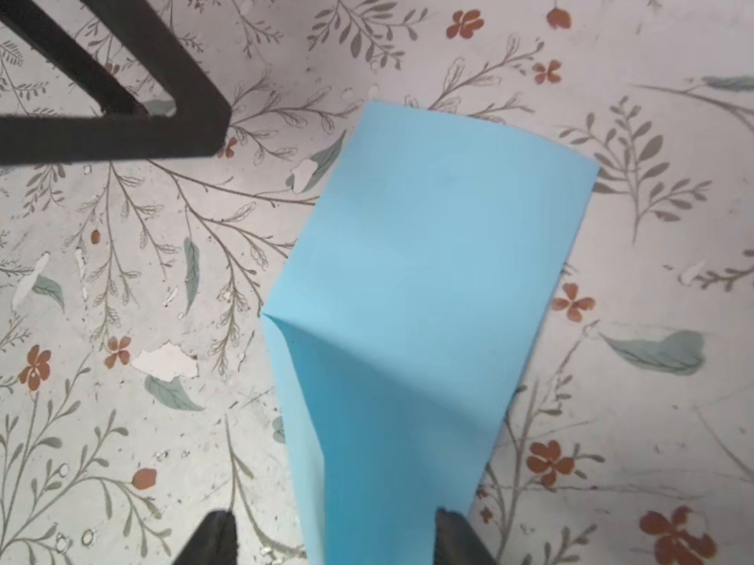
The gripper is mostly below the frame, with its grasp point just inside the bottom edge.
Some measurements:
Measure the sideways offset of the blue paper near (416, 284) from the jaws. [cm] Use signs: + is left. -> -3.3
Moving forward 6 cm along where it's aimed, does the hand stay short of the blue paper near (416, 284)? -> Yep
